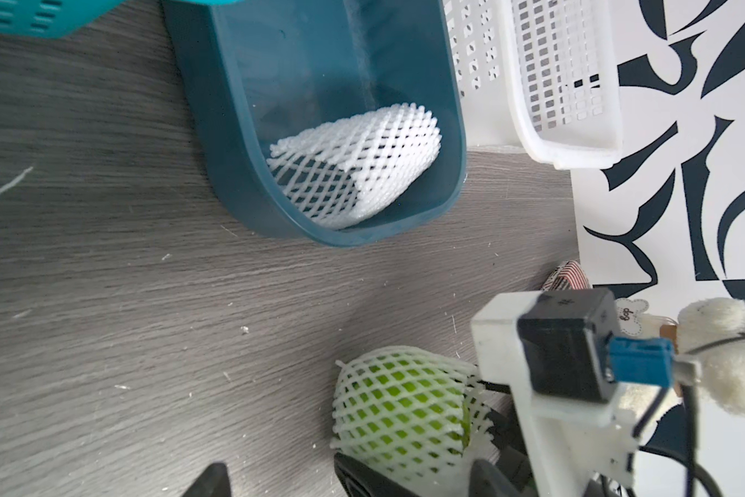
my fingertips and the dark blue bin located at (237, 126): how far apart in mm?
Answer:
116
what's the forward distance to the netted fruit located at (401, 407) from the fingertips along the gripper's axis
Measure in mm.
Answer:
87
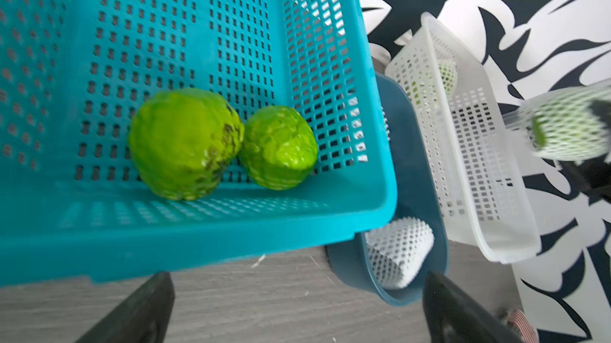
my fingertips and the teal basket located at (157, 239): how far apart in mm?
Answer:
56
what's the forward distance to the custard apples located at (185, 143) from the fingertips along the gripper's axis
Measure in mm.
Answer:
75
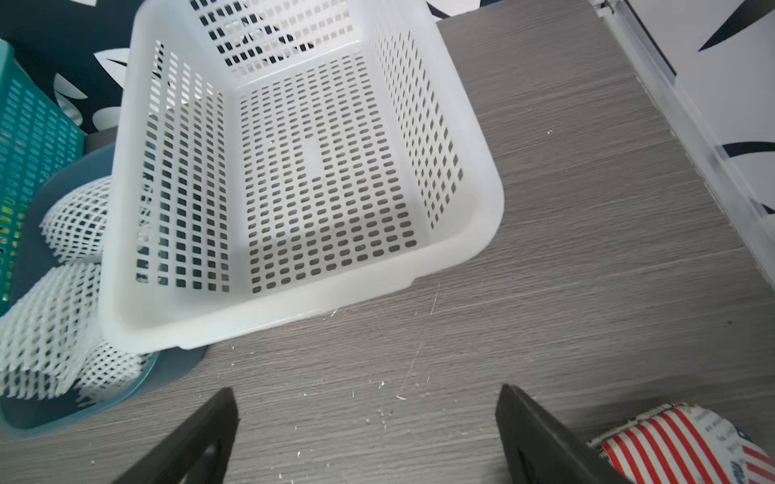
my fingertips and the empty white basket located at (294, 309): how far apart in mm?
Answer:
74
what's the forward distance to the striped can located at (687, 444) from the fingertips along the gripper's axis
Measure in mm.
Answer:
34
